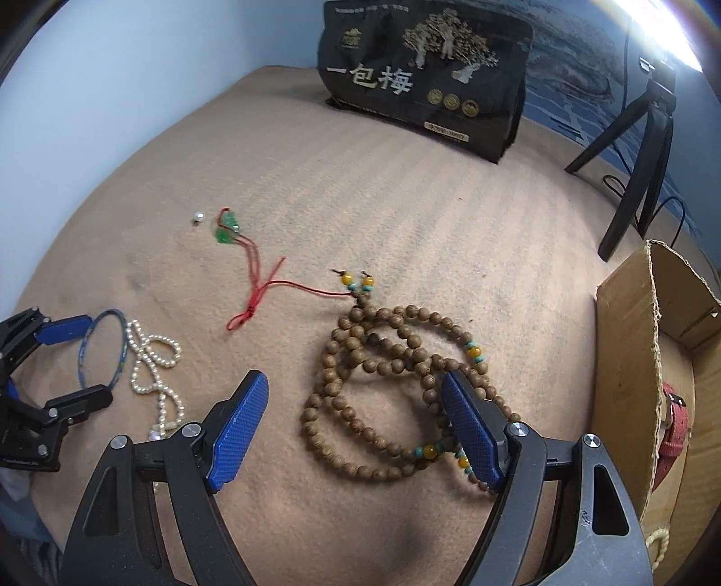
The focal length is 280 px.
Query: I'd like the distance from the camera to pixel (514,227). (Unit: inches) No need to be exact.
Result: 7 inches
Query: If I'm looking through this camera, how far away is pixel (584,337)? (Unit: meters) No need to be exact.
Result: 0.13 meters
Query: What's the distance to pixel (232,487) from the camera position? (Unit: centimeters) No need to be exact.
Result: 10 centimeters
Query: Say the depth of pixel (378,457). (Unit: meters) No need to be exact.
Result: 0.11 meters
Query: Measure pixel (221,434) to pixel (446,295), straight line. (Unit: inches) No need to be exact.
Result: 5 inches
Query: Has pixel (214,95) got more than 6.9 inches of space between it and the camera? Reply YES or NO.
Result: YES
